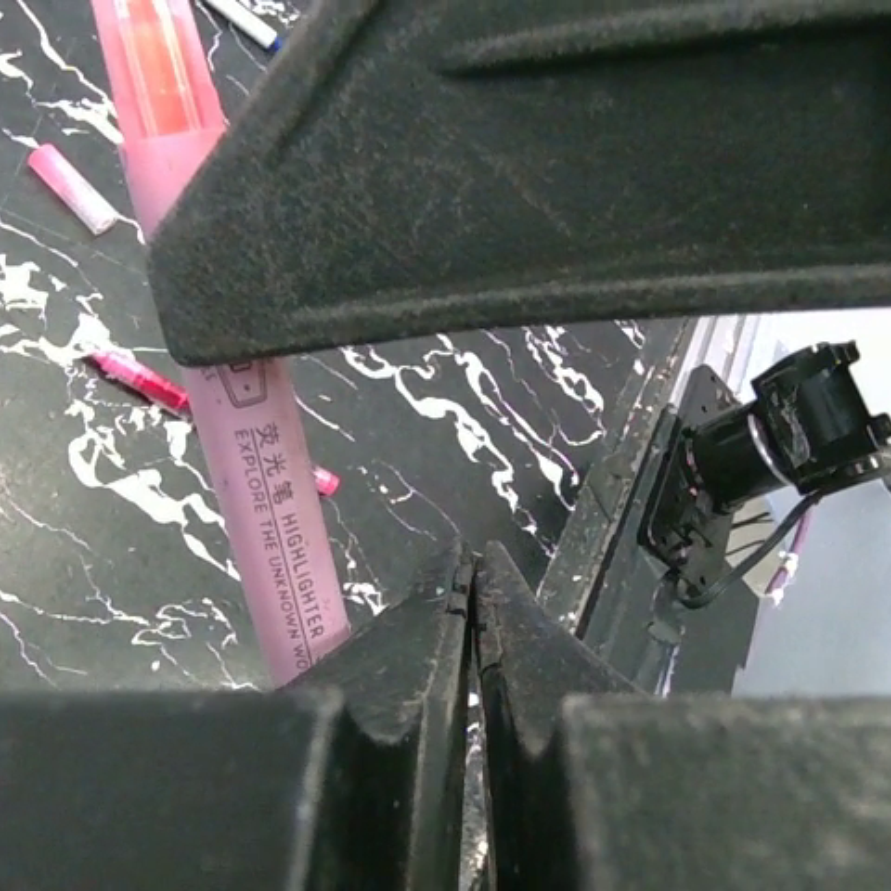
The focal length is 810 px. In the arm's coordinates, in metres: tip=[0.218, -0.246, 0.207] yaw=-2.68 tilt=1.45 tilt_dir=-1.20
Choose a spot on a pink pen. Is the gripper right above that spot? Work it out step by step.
Pink pen: at (160, 82)
Going straight down, the gripper lands at: (123, 724)
Gap right in the picture ≈ -0.080 m (measured parallel to the ground, though from here the point appears right of the landing spot)
Gap up in the picture ≈ 0.006 m
Picture right, in the arm's axes = (cos(yaw), sin(yaw)) = (cos(-2.68), sin(-2.68)) = (-0.895, -0.445)
Picture up, in the arm's axes = (-sin(yaw), cos(yaw)) = (0.445, -0.895)
Move = gap right × picture right + gap up × picture up = -0.080 × (-0.895, -0.445) + 0.006 × (0.445, -0.895) = (0.074, 0.030) m
New position = tip + move = (0.218, -0.246) + (0.074, 0.030) = (0.292, -0.216) m
Distance to move = √(0.074² + 0.030²) = 0.080 m
Lined up (within 0.02 m)? 0.080 ≥ 0.02, so no
